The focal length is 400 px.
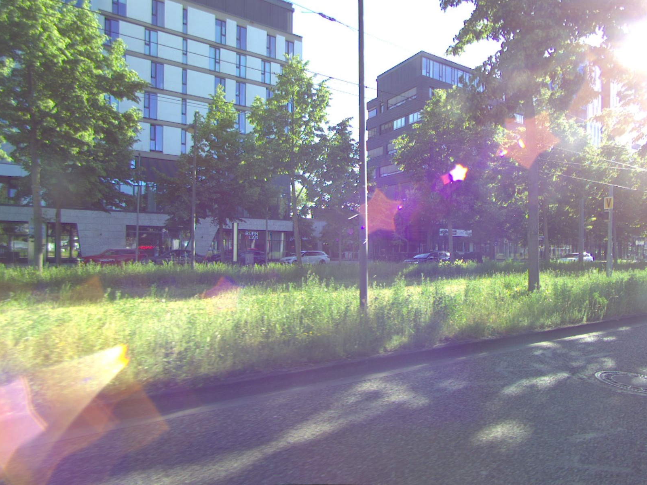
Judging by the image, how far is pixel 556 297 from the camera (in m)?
8.11

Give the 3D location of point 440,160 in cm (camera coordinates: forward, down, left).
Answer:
(2215, -438, -651)

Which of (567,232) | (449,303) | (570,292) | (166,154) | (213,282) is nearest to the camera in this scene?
(449,303)

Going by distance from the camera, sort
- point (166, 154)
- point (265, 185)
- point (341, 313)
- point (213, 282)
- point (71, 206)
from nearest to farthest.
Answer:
point (341, 313), point (213, 282), point (265, 185), point (71, 206), point (166, 154)

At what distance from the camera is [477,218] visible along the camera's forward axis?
41.8 metres

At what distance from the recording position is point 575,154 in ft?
91.5

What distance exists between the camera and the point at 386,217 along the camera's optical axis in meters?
55.6

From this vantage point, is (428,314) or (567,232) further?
(567,232)

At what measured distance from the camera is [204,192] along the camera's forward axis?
26664mm

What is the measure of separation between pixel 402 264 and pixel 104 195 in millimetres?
18568

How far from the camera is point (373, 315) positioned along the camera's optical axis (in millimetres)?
6473

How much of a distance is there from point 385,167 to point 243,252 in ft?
123

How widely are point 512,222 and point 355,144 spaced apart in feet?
133

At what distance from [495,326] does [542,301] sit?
2.26 metres

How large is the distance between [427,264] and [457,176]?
18.3ft

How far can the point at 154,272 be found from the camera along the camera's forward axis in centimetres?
1326

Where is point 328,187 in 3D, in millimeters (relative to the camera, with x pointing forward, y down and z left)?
(30938, -4123, -350)

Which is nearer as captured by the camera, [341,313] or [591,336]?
[341,313]

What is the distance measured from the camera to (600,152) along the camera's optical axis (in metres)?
33.6

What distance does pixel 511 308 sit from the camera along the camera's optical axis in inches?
271

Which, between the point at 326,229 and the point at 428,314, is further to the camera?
the point at 326,229

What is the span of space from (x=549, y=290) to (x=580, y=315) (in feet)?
2.82

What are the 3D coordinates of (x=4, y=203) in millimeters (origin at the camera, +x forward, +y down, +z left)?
(32414, -3076, 26051)
